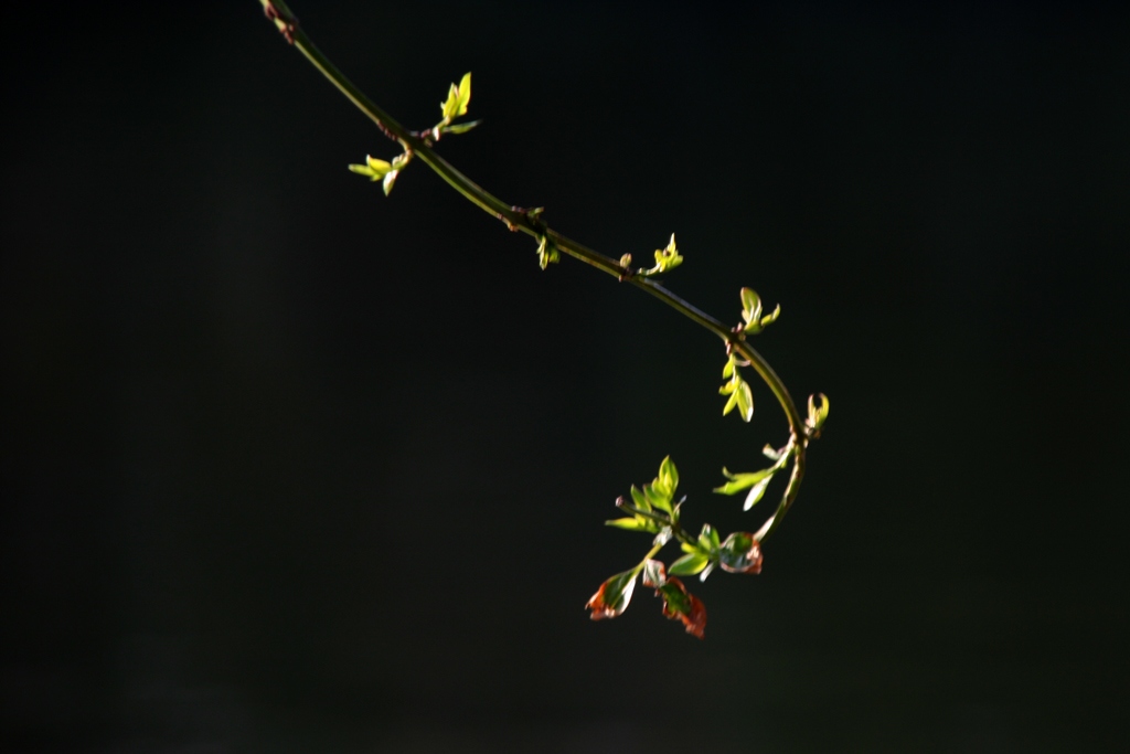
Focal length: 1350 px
[INFO] depth to the small leaf cluster at (690, 563) (cm): 33.9
[INFO] the pair of leaves at (653, 502) camera distance (cm): 35.5
[INFO] 3D dist the small leaf cluster at (690, 563) to the pair of leaves at (653, 502) (cm): 2.2
